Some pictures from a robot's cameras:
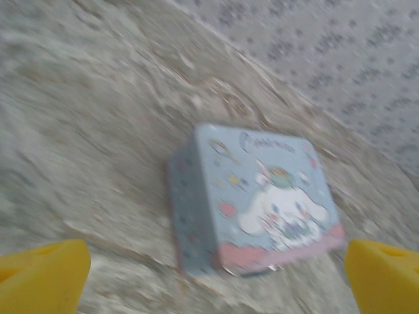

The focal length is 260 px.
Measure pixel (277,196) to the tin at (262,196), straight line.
2.0 cm
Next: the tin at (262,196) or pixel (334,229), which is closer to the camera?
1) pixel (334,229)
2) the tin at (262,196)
2
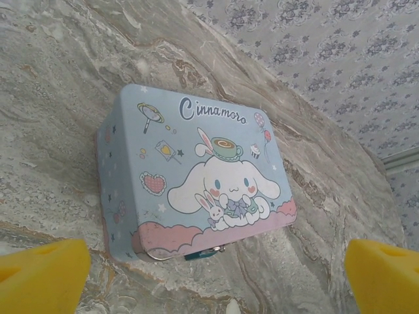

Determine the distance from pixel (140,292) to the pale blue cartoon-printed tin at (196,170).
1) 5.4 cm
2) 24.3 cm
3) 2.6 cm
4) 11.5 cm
4
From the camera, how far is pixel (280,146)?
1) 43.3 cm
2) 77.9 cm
1
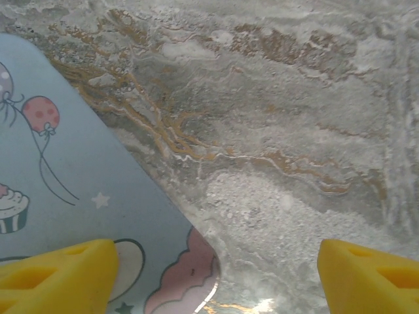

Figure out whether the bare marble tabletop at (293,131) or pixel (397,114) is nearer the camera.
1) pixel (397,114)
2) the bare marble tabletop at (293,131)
2
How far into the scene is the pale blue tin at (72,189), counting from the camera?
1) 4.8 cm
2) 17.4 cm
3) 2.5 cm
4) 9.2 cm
4
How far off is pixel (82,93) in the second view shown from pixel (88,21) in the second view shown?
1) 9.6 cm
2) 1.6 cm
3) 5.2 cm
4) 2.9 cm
1
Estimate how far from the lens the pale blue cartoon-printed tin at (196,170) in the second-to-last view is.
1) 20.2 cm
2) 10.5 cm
1
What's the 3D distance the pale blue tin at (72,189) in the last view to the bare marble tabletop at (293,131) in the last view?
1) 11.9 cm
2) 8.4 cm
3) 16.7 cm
3
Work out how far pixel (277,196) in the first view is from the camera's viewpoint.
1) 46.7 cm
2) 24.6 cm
2
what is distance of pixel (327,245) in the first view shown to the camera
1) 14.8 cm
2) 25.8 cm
2
